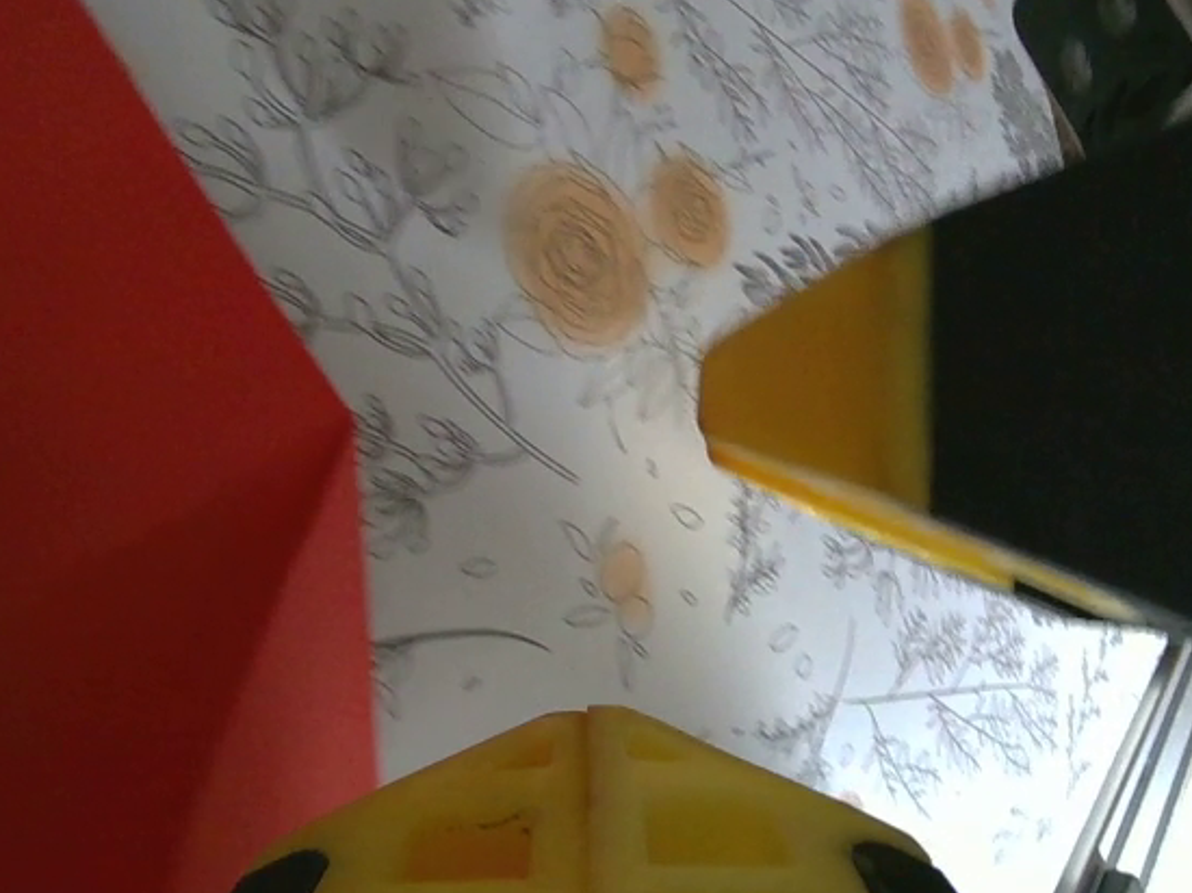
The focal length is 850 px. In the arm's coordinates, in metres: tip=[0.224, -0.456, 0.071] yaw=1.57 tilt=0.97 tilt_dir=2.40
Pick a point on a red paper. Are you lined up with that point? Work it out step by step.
Red paper: at (87, 532)
Spot straight below the gripper: (368, 721)
Error right in the image ≈ -0.042 m
Error up in the image ≈ 0.026 m
Image right, in the arm's axes = (cos(yaw), sin(yaw)) = (cos(1.57), sin(1.57)) = (0.001, 1.000)
Image up, in the arm's axes = (-sin(yaw), cos(yaw)) = (-1.000, 0.001)
Move = error right * image right + error up * image up = -0.042 * (0.001, 1.000) + 0.026 * (-1.000, 0.001) = (-0.026, -0.042) m
Goal = tip + move = (0.224, -0.456) + (-0.026, -0.042) = (0.198, -0.498) m
Length of the move = sqrt((-0.026)^2 + (-0.042)^2) = 0.049 m
Lined up (within 0.02 m)? 0.049 >= 0.02, so no
